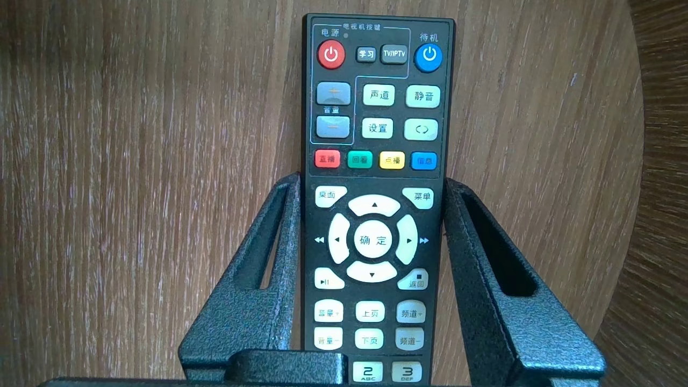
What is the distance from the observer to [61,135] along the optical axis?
12.6 cm

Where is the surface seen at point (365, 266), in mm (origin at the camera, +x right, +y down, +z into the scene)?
(7, 22, 114)

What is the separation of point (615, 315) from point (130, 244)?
0.202 metres

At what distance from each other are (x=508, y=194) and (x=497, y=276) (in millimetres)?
61

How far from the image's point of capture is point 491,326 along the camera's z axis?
73mm

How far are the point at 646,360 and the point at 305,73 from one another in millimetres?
166

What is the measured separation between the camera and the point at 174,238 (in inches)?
5.32

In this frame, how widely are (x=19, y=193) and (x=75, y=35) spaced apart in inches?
2.46

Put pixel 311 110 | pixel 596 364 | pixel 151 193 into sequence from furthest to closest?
pixel 151 193 > pixel 311 110 > pixel 596 364

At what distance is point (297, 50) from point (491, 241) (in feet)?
0.296

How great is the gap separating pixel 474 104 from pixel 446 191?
0.042 meters

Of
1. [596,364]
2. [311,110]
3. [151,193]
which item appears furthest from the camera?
[151,193]

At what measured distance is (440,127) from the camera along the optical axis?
0.356ft

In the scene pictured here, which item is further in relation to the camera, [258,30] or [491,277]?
[258,30]

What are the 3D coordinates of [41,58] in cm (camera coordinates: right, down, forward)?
(-10.5, -4.9, 12.1)

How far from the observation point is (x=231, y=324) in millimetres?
68

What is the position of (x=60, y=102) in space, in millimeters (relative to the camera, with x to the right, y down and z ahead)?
(-101, -34, 124)

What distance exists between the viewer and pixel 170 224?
0.134 m

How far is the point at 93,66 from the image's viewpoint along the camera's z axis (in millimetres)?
122

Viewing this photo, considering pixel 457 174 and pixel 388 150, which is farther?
pixel 457 174

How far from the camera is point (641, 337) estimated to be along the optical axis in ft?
0.449

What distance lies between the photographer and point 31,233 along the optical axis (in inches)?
5.24

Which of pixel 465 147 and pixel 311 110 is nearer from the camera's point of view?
pixel 311 110
